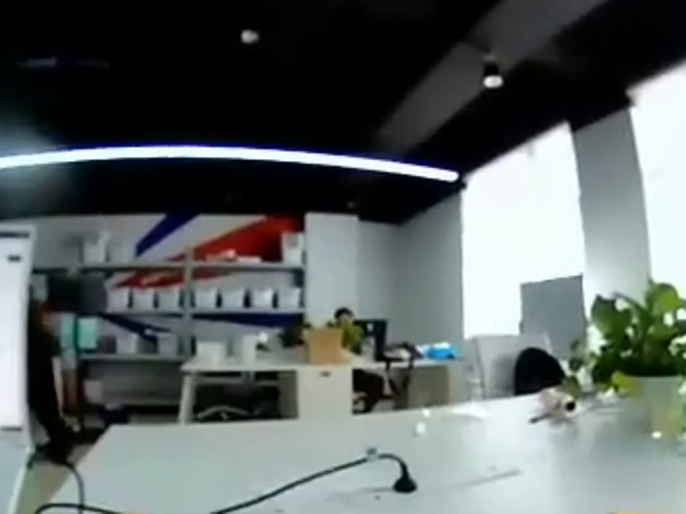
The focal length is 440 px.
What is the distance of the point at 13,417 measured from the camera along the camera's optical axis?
327 millimetres

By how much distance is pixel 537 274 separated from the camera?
3.438 meters

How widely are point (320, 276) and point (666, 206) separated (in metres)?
4.118

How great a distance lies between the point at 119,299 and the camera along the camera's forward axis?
466.4 cm

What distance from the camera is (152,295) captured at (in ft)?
15.721

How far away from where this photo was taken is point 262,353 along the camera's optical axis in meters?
3.255

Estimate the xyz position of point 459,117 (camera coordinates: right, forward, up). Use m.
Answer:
(0.975, 3.560, 1.248)

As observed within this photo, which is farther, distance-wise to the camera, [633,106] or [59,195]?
[59,195]

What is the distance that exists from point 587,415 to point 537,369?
0.771 metres

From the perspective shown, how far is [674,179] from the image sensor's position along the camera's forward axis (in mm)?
2165

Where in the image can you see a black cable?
[266,500]

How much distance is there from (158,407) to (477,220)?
4.096 meters

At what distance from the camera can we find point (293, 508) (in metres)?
0.503

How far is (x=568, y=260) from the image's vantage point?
3.116 m

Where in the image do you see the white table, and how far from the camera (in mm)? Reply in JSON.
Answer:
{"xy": [328, 490], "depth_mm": 576}

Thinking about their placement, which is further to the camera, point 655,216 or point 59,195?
point 59,195

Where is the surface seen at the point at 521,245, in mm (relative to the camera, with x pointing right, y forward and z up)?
(1593, 3683, 141)

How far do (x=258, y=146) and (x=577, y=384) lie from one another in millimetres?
3375

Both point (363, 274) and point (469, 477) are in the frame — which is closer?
point (469, 477)
